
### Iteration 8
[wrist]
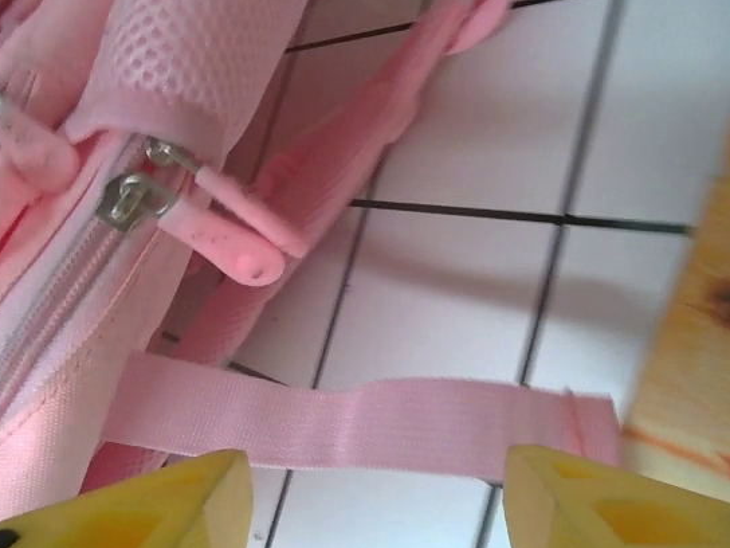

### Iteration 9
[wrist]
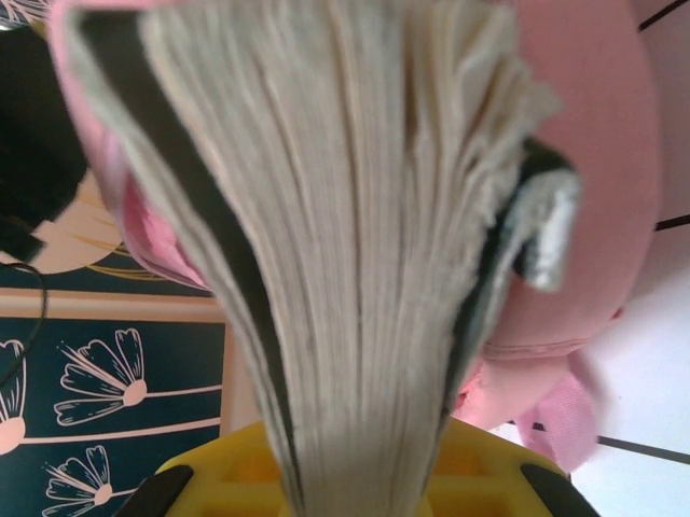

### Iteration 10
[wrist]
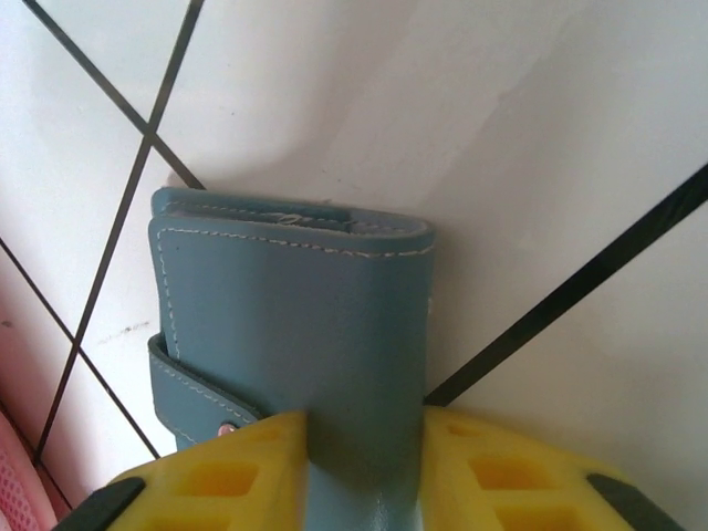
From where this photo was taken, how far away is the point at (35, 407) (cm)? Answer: 20.6 cm
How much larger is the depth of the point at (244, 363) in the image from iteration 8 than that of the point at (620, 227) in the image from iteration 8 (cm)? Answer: 10.4 cm
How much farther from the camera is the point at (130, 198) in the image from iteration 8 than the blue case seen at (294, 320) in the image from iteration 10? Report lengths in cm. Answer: 5.8 cm
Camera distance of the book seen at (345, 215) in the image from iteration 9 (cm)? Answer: 4.9 cm
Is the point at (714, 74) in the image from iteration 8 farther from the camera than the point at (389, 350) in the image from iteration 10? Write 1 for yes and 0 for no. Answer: 1
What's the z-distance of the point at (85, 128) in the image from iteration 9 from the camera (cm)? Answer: 16.7 cm
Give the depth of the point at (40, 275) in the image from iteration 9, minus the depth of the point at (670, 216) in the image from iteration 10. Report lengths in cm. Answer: 58.3 cm
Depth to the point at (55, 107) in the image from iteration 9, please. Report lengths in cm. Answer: 16.3 cm
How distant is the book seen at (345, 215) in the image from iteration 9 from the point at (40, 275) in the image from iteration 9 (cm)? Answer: 75.9 cm
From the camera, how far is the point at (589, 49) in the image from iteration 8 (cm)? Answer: 21.3 cm
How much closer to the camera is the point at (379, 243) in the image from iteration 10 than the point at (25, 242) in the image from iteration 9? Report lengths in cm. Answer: 7.7 cm
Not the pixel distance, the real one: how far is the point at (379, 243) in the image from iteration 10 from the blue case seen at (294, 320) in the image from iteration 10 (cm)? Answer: 2.4 cm
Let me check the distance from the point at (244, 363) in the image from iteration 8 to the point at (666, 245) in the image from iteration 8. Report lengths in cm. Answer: 21.1 cm
